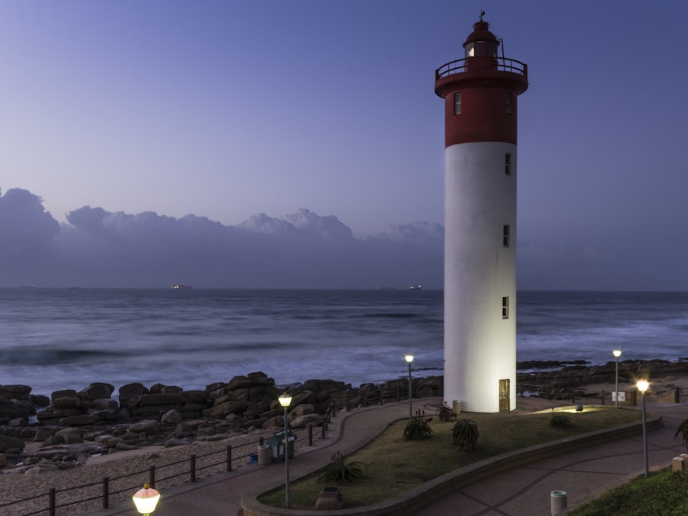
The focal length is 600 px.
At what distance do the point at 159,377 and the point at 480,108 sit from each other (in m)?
40.8

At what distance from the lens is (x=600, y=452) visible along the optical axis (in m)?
18.2

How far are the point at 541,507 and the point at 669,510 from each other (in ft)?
14.7

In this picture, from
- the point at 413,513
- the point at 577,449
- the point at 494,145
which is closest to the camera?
the point at 413,513

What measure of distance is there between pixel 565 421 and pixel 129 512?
44.8 ft

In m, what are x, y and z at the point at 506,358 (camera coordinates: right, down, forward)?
(6.56, 4.06, 24.15)

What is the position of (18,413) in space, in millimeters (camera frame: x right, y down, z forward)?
(-19163, 9175, 35787)

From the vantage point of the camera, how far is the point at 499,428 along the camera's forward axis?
19.6 meters

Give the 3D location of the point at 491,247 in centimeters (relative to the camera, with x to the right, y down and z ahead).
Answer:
(587, -43, 2377)

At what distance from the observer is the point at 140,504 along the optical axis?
27.7 ft

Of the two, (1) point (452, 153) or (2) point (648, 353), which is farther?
(2) point (648, 353)

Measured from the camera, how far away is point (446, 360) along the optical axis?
24435mm

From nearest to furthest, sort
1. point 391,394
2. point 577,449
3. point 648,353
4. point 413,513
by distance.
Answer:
point 413,513, point 577,449, point 391,394, point 648,353

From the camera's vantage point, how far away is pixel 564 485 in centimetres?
1525

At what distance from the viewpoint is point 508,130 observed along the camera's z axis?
79.2 ft

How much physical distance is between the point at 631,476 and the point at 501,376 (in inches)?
345

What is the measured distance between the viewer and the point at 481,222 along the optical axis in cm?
2368

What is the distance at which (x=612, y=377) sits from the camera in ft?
159

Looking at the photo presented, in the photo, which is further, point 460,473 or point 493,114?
point 493,114

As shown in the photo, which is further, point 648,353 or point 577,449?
point 648,353

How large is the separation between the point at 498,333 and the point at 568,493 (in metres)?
9.75

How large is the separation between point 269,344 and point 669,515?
7191cm

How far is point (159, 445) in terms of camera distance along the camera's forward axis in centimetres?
2733
